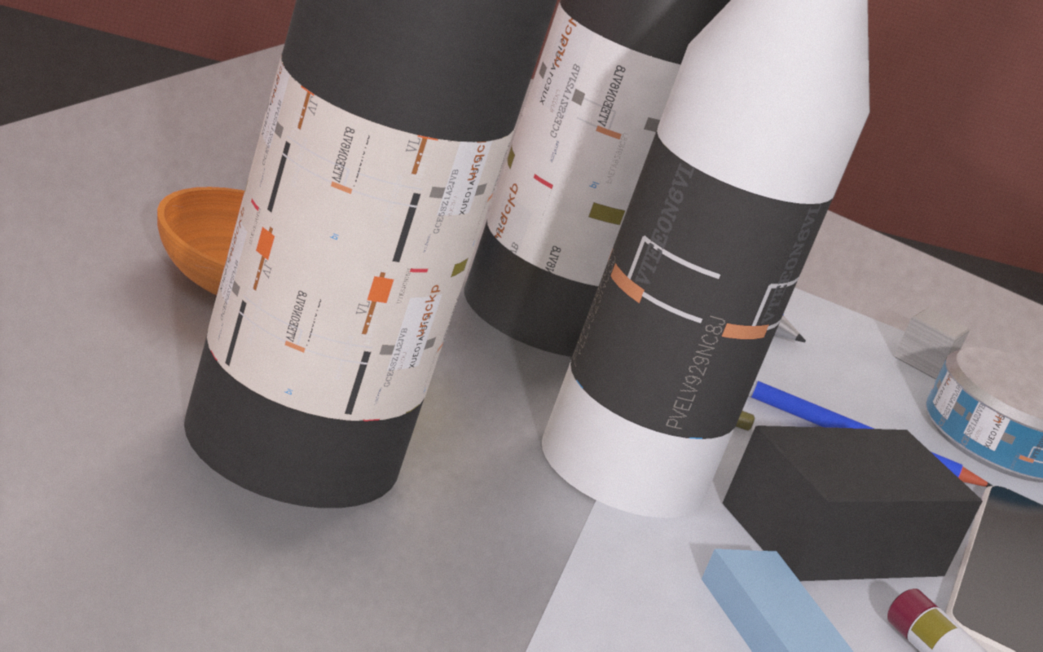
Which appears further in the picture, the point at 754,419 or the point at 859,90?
the point at 754,419

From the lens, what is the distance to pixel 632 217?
69.3 centimetres

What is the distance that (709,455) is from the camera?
0.719 metres

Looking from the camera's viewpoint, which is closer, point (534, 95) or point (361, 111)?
point (361, 111)

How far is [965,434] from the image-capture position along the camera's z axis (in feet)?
2.868

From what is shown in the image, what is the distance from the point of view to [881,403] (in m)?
0.904

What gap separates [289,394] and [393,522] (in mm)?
69

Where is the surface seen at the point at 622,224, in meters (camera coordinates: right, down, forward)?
(0.042, -0.042, 0.704)

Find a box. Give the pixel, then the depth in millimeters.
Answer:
(851,502), 699 millimeters

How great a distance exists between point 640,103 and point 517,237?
91mm

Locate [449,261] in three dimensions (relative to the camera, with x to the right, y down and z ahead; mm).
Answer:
(-26, -23, 620)

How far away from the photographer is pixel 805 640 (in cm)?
64.4

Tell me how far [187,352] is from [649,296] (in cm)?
19.7

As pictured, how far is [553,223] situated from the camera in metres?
0.809

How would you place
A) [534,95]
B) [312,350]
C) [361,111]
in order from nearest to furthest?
[361,111], [312,350], [534,95]

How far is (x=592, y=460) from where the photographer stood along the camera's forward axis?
0.716m

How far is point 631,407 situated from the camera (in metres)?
0.701

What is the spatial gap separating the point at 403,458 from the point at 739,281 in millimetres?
150
